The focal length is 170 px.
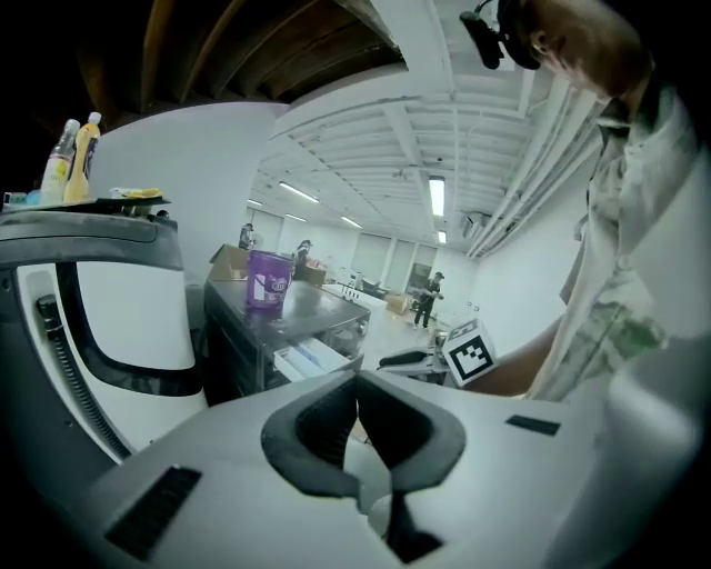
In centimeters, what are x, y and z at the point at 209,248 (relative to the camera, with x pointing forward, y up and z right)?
(121.0, 36.0, -131.5)

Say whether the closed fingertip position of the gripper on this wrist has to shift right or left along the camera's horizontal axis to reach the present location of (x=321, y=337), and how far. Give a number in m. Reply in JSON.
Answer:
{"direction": "left", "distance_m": 0.114}

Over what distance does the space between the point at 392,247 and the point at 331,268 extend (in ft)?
6.591

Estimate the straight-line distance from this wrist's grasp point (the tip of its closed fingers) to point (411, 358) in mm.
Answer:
238

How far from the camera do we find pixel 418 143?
1.642 meters

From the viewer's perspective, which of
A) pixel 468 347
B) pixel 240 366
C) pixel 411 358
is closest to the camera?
pixel 468 347

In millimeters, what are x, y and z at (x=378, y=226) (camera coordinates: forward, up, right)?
(4880, 1887, 703)

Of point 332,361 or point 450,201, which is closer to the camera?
point 332,361

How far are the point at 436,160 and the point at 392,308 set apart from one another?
3.686 metres

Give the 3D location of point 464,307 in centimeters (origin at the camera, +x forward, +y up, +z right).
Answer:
(417.9, -53.7, 307.0)

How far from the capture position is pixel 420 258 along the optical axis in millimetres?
4708

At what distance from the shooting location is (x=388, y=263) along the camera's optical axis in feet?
16.050

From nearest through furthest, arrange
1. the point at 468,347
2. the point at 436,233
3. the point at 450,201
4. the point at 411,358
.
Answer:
the point at 468,347
the point at 411,358
the point at 450,201
the point at 436,233

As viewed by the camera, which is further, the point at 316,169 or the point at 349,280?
the point at 349,280

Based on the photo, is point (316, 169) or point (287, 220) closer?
point (316, 169)

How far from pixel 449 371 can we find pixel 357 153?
2.977 meters

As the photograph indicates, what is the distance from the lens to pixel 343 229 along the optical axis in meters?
5.155

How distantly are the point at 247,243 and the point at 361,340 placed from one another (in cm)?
463.7

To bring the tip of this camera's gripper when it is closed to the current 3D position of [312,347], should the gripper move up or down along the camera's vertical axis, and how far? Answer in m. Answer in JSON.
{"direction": "down", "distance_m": 0.125}

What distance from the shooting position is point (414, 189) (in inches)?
110.23

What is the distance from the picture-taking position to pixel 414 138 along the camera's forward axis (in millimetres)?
1511

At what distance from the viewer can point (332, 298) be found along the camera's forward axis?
2.887ft

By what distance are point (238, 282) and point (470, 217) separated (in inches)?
154.95

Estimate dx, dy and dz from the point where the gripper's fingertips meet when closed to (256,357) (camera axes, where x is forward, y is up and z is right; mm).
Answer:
(261, -122, -259)

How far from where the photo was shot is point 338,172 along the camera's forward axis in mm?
2972

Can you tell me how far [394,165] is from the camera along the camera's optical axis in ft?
7.058

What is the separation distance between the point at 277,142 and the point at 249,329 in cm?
325.1
